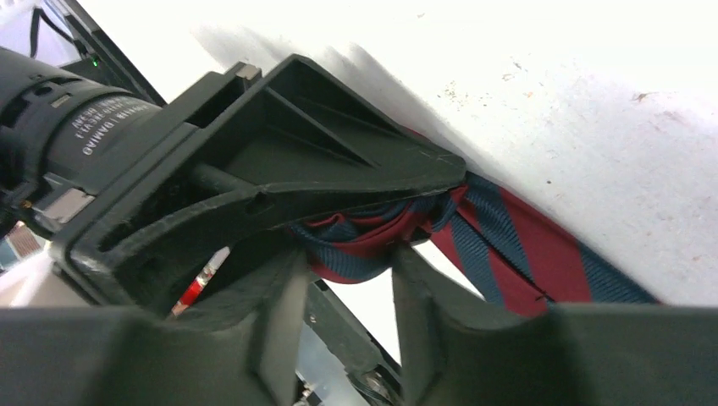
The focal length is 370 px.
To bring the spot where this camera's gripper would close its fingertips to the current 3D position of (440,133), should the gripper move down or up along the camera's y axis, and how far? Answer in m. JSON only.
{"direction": "up", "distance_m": 0.046}

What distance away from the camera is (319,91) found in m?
0.144

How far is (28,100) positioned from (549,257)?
20.1 centimetres

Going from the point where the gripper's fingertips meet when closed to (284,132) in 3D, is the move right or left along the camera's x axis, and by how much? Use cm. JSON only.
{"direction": "left", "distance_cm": 2.3}

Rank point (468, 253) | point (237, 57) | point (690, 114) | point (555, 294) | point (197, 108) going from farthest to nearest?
point (237, 57) > point (468, 253) > point (555, 294) > point (197, 108) > point (690, 114)

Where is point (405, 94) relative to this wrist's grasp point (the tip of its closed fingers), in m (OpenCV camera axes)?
(0.023, -0.063, 0.002)

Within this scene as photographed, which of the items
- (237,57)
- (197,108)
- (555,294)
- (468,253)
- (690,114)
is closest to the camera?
(690,114)

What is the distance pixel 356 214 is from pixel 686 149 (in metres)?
0.097

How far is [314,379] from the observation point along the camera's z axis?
687 mm

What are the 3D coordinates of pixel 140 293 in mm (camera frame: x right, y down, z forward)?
(-55, 23, 93)

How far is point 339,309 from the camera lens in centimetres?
36.9

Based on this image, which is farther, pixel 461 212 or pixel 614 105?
pixel 461 212

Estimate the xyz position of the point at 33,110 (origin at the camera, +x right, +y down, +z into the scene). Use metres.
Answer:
(-0.114, -0.033, 0.128)

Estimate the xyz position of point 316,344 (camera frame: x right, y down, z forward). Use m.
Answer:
(-0.056, 0.200, 0.517)

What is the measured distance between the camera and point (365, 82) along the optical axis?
163 mm

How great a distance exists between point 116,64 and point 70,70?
53 millimetres

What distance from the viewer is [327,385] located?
2.071 feet

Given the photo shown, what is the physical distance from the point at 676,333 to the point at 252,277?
9.1 cm

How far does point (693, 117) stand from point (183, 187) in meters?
0.134

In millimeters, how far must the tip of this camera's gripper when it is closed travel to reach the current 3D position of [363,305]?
176

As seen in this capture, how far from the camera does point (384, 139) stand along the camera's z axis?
14.3cm

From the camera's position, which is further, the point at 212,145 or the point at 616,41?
the point at 212,145

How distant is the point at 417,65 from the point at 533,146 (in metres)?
0.052

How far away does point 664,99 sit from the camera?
0.297 ft

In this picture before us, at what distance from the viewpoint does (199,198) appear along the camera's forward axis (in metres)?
0.111

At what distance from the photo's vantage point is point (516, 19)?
0.105 m
